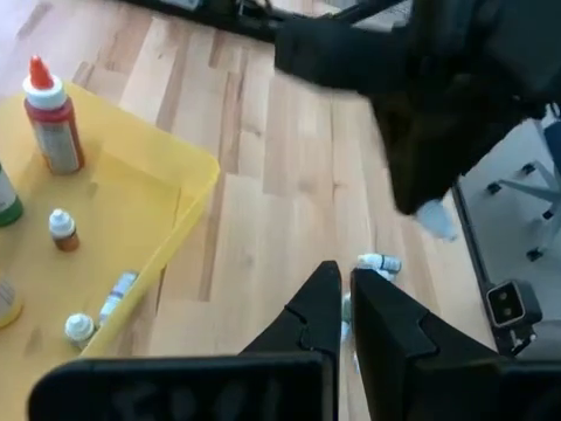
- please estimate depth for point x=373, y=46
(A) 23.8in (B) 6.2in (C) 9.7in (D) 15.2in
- B
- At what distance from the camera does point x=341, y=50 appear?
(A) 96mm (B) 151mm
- B
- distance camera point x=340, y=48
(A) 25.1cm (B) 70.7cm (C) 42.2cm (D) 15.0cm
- D
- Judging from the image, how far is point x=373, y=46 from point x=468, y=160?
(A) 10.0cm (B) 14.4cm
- A
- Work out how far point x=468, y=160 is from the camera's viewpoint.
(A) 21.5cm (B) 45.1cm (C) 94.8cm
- A
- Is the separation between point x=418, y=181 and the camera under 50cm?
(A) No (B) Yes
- B
